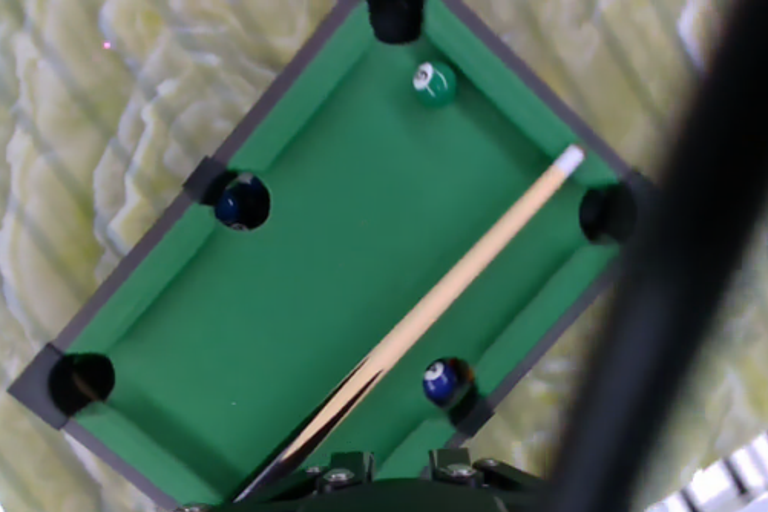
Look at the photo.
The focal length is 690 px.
> With the gripper camera view in mind, would the blue ball at 440,382 be wider than 0.56in?
a) No
b) Yes
b
> Based on the image, is the pool ball at 434,82 more than 0.5in across?
a) Yes
b) No
a
> For the pool ball at 434,82 to reach the blue ball at 440,382, which vertical direction in the image does it need to move?
a) down
b) up
a
> In the camera image, is the pool ball at 434,82 up or down from the cue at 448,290?
a) up
b) down
a
